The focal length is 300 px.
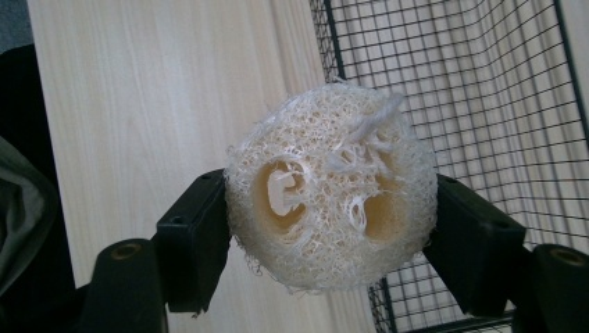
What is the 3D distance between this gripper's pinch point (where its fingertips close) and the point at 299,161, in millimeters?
41

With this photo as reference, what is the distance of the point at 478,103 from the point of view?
0.27 m

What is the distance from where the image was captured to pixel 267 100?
265 mm

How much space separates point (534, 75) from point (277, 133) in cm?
29.8

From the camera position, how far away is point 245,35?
0.27 meters

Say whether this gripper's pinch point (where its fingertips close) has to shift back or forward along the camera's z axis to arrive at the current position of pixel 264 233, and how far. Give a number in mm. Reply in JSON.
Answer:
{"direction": "back", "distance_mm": 35}

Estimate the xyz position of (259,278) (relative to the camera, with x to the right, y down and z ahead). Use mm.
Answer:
(-30, 95, 257)

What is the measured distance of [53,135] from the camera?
263 millimetres

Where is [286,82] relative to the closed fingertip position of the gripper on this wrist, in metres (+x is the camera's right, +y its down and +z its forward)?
(-0.015, -0.080, 0.153)

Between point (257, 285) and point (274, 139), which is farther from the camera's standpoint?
point (257, 285)

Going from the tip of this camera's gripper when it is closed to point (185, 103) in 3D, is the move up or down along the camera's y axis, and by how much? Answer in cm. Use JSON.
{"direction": "up", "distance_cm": 6.2}

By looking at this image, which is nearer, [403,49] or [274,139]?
[274,139]

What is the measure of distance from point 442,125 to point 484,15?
107 mm

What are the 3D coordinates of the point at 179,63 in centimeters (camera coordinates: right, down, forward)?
(-10.1, -9.2, 26.7)

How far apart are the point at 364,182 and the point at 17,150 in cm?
44.0

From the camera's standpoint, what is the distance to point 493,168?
0.26m

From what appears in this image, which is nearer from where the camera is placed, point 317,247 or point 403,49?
point 317,247

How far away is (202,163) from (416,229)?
0.713 ft

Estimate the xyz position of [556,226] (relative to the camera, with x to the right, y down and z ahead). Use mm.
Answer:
(226, 52, 258)

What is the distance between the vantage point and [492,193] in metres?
0.26

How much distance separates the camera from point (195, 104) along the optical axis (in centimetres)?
26.4

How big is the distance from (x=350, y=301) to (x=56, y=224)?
13.89 inches

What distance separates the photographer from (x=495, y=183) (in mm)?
261

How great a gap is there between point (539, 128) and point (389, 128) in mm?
273

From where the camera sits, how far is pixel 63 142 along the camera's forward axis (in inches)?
10.32
